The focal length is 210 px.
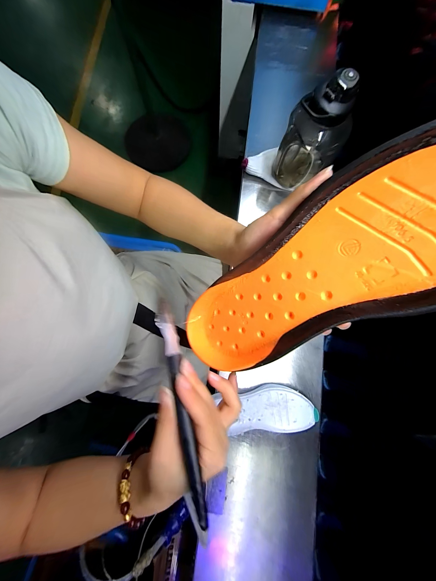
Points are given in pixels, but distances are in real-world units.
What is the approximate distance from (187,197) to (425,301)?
0.862 feet

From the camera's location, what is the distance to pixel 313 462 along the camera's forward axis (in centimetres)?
45.2

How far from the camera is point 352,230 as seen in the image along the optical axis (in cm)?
16.6

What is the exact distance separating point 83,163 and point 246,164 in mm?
428

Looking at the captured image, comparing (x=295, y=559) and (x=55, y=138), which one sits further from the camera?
(x=295, y=559)

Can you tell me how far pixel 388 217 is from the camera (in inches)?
6.01

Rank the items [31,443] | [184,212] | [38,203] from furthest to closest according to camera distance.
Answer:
[31,443]
[184,212]
[38,203]

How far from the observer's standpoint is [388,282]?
0.520 feet

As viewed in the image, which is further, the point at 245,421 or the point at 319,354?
the point at 319,354

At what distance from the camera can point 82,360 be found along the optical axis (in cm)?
22.2

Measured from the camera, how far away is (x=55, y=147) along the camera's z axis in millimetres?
184

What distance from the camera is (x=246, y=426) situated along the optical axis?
0.436 meters

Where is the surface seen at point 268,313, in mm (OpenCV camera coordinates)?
(50, 22, 211)

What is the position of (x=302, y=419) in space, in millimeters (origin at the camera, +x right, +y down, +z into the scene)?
(172, 264, 436)

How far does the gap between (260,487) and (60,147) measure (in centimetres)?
62.8

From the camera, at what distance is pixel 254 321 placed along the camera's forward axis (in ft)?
0.727

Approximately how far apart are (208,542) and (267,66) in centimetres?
118.1

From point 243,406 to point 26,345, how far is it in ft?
1.343

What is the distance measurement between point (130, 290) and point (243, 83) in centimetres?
103.3

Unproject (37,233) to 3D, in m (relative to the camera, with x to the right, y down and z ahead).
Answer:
(-0.146, -0.046, 0.172)

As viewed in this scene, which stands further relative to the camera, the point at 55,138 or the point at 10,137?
the point at 55,138

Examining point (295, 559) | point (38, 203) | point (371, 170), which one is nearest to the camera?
point (371, 170)

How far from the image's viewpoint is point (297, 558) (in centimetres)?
40.9
